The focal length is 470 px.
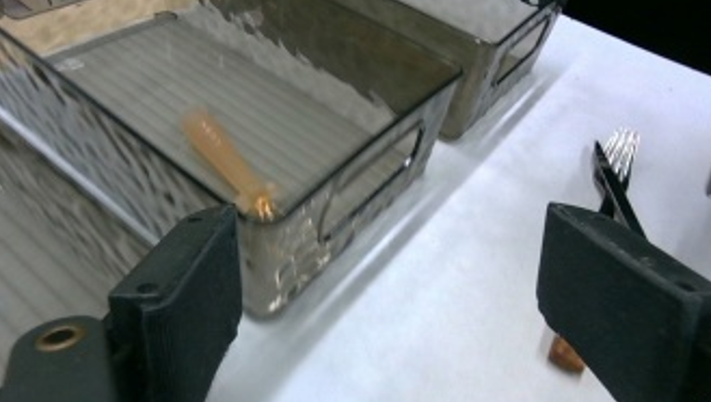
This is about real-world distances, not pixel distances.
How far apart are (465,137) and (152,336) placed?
0.982 feet

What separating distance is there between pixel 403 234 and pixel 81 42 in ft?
0.901

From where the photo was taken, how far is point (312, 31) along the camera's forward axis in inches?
11.93

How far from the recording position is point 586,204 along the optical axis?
1.008 feet

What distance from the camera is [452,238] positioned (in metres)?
0.272

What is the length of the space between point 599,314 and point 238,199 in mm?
208

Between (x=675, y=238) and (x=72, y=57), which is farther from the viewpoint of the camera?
(x=72, y=57)

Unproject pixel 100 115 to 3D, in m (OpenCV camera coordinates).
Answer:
(-0.107, -0.036, 0.195)

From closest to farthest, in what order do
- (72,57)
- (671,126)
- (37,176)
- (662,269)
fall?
(662,269), (37,176), (72,57), (671,126)

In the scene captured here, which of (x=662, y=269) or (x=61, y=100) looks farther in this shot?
(x=61, y=100)

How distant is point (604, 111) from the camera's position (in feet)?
1.260

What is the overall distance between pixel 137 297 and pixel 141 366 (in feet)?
0.034

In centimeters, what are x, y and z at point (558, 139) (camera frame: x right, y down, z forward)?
(15.1, -4.6, 34.9)

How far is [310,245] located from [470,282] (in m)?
0.098

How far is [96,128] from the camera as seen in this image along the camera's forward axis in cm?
20.6

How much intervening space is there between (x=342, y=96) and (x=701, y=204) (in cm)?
26.0

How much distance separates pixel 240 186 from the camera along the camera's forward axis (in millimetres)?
264

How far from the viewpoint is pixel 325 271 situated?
0.802 feet

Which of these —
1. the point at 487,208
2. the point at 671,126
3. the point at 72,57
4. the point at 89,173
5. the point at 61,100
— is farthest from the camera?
the point at 671,126

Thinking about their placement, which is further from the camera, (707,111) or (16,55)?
(707,111)

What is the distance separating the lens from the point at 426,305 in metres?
0.240

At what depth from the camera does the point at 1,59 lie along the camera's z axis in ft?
0.777

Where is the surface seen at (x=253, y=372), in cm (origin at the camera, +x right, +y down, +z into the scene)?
(-4.4, 7.5, 20.5)
